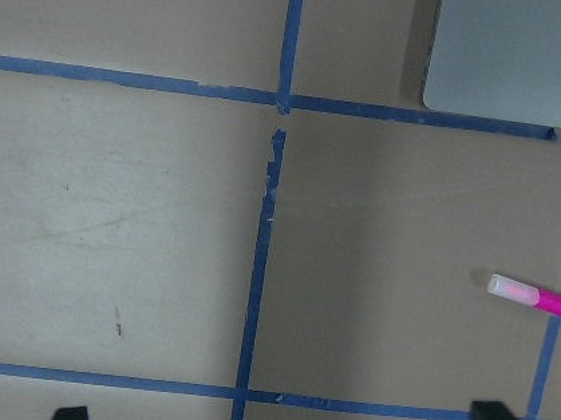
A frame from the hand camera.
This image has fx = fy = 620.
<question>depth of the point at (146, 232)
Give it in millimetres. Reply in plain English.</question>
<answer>It's roughly 473 mm from the lens.</answer>
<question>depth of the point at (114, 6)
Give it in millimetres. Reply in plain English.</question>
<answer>It's roughly 433 mm from the lens.</answer>
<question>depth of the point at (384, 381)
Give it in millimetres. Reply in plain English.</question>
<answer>It's roughly 521 mm from the lens.</answer>
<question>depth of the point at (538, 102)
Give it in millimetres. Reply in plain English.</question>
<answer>It's roughly 469 mm from the lens.</answer>
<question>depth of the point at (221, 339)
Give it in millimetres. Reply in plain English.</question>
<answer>It's roughly 500 mm from the lens.</answer>
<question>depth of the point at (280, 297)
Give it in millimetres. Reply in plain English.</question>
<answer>It's roughly 496 mm from the lens.</answer>
